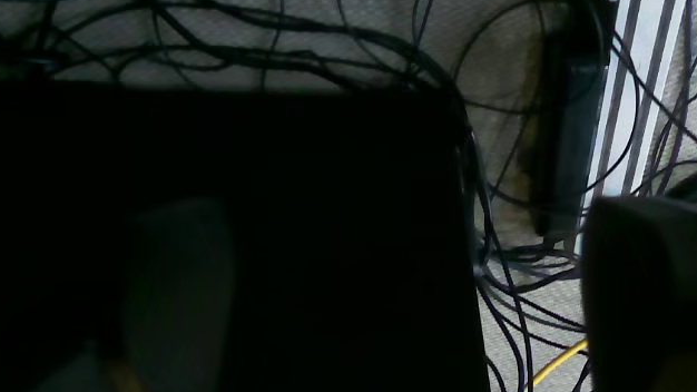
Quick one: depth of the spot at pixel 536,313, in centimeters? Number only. 72.8
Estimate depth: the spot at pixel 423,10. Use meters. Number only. 0.608
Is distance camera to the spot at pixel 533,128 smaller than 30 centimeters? no
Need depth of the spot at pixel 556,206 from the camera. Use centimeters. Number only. 63.9
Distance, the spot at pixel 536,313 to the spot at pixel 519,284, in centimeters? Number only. 5.0
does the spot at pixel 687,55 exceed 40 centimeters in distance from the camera yes
